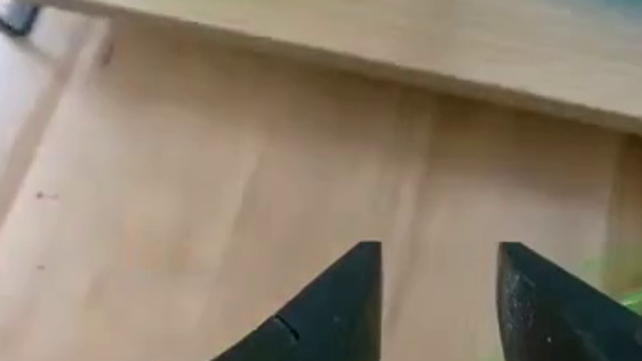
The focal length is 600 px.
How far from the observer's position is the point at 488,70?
0.19 m

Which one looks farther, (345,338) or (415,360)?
(415,360)

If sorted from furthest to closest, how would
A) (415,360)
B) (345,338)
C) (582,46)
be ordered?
(415,360) > (582,46) > (345,338)

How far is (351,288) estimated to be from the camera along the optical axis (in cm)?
8.3

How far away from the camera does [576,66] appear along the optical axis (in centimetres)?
18.3

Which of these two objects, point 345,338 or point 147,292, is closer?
point 345,338

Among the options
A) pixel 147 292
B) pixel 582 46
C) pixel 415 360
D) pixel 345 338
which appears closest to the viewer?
pixel 345 338

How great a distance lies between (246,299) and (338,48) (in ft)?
0.32

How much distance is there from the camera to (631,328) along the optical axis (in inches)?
2.66

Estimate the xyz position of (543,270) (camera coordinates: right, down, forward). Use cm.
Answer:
(3.4, 1.4, 8.8)

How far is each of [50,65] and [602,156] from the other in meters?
0.23

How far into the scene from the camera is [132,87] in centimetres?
25.5

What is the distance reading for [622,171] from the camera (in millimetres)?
215

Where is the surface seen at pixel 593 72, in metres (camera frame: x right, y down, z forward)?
(0.088, -0.035, 0.182)

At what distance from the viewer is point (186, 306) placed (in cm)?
22.5

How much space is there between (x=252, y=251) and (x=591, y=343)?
0.565ft

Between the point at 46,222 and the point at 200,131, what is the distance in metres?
0.07

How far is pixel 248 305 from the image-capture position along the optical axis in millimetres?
222

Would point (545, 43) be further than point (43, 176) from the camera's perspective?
No

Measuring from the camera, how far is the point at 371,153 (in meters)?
0.23

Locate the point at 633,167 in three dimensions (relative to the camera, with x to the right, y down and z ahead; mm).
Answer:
(120, -5, 215)

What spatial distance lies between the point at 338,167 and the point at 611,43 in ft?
0.35

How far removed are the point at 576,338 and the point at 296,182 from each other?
17.1cm
